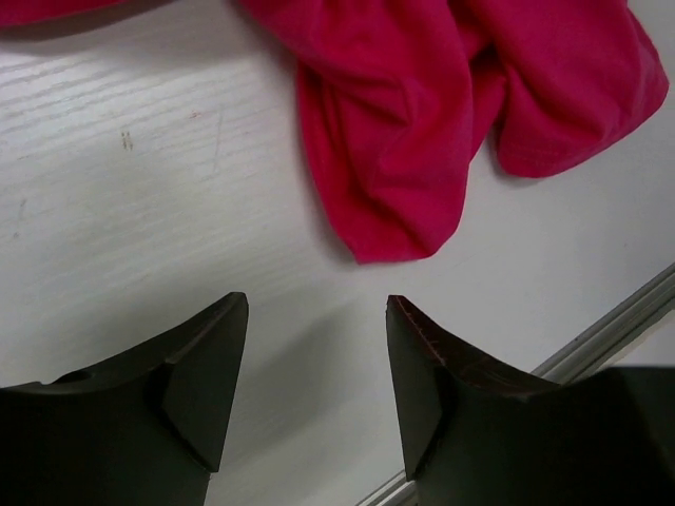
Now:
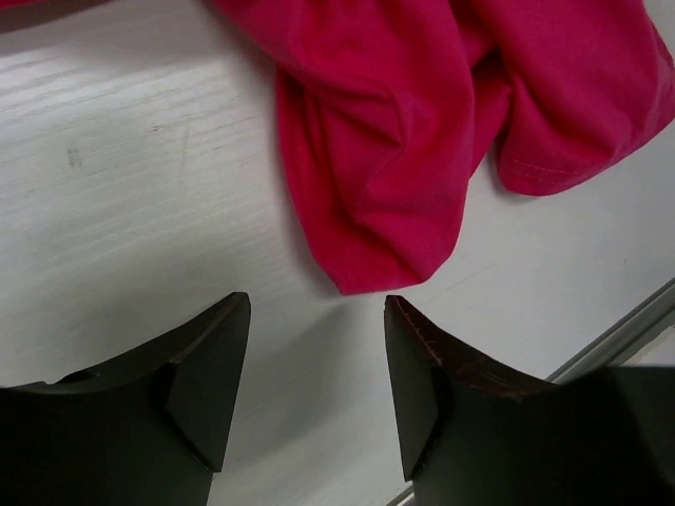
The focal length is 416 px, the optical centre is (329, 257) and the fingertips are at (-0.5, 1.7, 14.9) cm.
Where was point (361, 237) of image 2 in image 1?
[373, 211]
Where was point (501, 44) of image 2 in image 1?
[495, 39]
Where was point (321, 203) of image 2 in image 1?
[337, 181]
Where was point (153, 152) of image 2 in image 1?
[192, 136]
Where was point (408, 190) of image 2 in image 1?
[415, 166]
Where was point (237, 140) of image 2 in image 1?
[264, 126]
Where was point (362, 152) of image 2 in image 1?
[373, 132]
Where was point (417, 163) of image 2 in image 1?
[422, 142]
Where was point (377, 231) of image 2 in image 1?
[388, 204]
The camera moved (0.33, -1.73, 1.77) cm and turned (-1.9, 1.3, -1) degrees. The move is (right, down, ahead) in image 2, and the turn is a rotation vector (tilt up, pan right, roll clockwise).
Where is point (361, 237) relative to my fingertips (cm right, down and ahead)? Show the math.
Same point in image 1: (373, 211)
Lens distortion: small
With the camera's turn undone = (373, 211) rotated by (1.9, -1.3, 1) degrees = (365, 198)
Shift in y = 198 - 237 = -39 px
Pixels from centre = 198 - 257 = -59 px
Depth = (focal length × move down - pixels from centre × move ahead) / shift = (416 × (-1.73) - (-59) × 1.77) / (-39) = (-719.68 - (-104.43)) / (-39) = -615.25 / (-39) = 15.8 cm
Right of the camera = (x - centre x) × depth / focal length = (361 - 329) × 15.8 / 416 = 1.2 cm
Down from the camera = (y - centre y) × depth / focal length = (237 - 257) × 15.8 / 416 = -0.8 cm
From the fingertips = (right, down, depth) - fingertips = (1.2, -0.8, 15.8) - (-0.5, 1.7, 14.9) = (1.7, -2.5, 0.9) cm
Between the fingers? no
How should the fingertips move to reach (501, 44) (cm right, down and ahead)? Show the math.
Same point in image 1: (495, 39)
Lens distortion: small
With the camera's turn undone = (495, 39) rotated by (1.9, -1.3, 1) degrees = (491, 26)
Shift in y = 26 - 44 = -18 px
Pixels from centre = 26 - 257 = -231 px
Depth = (focal length × move down - pixels from centre × move ahead) / shift = (416 × (-1.73) - (-231) × 1.77) / (-18) = (-719.68 - (-408.87)) / (-18) = -310.81 / (-18) = 17.3 cm
Right of the camera ≈ 7.3 cm
Down from the camera ≈ -9.0 cm
From the fingertips = (right, down, depth) - fingertips = (7.3, -9.0, 17.3) - (-0.5, 1.7, 14.9) = (7.8, -10.7, 2.4) cm
Between the fingers? no
